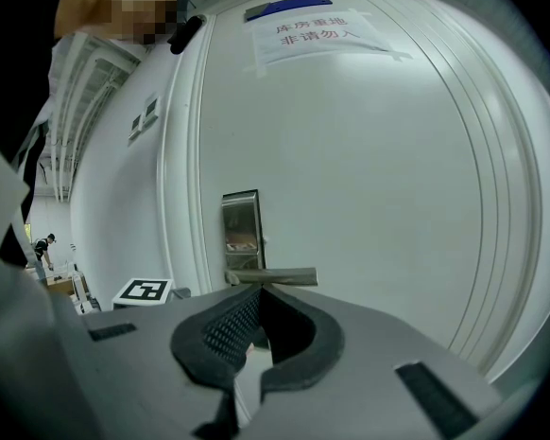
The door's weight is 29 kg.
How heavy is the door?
The door weighs 29 kg.

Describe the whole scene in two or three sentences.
A wide-angle view from a gripper looks at a pale door with a metal lever handle and a paper sign with red Chinese characters taped near the top. The gripper's grey body and dark, textured fingers fill the bottom of the view, with a black-and-white square marker beside them. At the far left, a person is bending over near some boxes in the background.

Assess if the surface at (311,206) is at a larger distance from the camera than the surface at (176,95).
no

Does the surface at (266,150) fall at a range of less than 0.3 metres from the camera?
yes

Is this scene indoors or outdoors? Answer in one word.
Indoors

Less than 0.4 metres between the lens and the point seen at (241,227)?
yes

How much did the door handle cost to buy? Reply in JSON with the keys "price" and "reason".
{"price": null, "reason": "The cost of the handle can't be told from the photo."}

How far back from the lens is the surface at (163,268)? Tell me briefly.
Depth: 0.307 metres.

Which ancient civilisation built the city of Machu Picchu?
Machu Picchu was built by the Inca civilisation.

